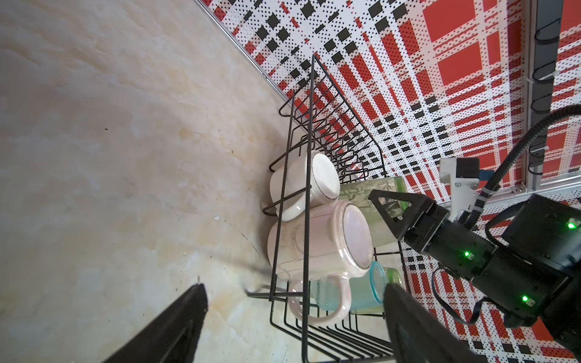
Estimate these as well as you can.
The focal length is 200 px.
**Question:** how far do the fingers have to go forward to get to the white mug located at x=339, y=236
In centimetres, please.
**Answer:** About 11.0 cm

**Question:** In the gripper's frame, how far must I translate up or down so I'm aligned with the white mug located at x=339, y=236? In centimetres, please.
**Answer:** Down: 6.2 cm

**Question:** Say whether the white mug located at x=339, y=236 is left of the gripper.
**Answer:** Nope

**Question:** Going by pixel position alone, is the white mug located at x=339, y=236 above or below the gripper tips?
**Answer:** Above

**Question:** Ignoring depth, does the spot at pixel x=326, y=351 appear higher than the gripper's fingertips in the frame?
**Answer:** Nope

